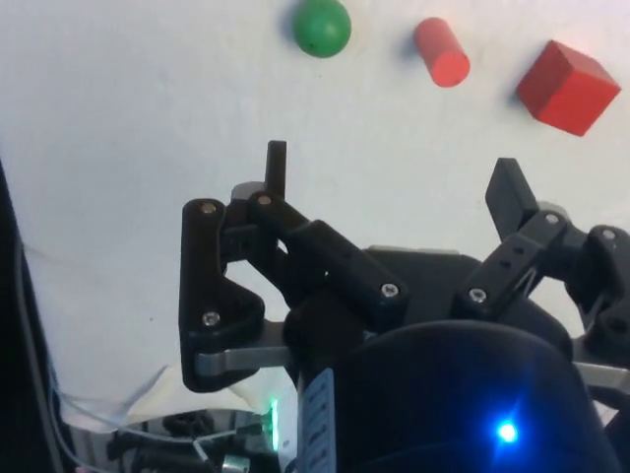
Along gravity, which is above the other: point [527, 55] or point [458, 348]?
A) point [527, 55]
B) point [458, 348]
B
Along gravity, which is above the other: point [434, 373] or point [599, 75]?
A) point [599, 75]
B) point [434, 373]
B
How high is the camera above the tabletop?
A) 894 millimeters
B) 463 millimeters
B
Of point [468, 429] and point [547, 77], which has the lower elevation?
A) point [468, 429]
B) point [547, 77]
B
